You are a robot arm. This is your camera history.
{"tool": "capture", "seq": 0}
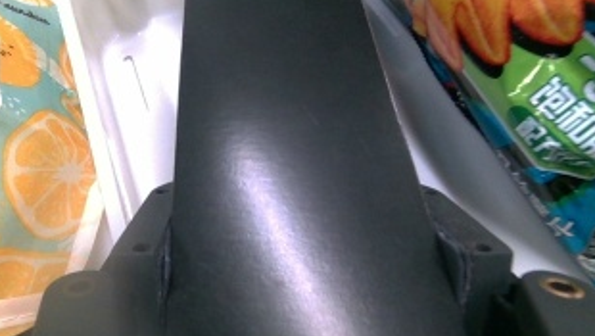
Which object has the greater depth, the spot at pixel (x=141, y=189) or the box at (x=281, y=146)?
spot at pixel (x=141, y=189)

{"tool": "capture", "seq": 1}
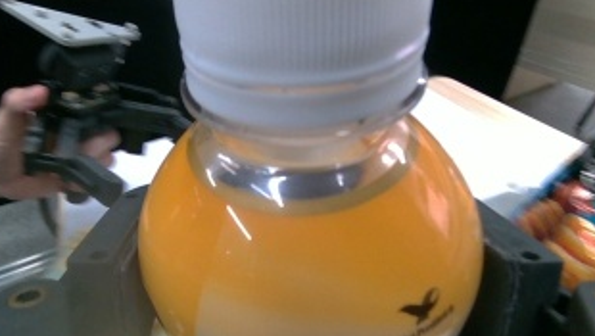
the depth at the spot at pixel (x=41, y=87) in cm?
30.1

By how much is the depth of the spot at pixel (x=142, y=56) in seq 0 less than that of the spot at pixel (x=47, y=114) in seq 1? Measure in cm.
11.2

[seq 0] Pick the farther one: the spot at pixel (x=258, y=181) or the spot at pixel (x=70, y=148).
spot at pixel (x=70, y=148)

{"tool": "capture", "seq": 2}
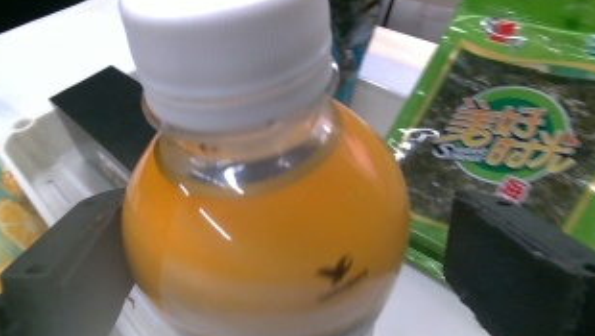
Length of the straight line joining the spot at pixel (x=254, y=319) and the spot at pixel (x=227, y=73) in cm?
4.2

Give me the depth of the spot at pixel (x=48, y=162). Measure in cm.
28.5

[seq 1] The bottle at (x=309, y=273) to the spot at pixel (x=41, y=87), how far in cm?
32.1

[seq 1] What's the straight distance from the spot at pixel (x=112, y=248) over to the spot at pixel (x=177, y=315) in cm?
1.7

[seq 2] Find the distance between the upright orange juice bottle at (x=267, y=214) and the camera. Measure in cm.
7.1

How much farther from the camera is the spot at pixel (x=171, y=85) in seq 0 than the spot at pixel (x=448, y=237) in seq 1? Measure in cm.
10.8

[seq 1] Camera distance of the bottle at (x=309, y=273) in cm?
6.0

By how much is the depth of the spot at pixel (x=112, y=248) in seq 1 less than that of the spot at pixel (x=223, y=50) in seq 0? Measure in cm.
2.7

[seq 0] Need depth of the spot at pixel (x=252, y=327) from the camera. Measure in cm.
6.8

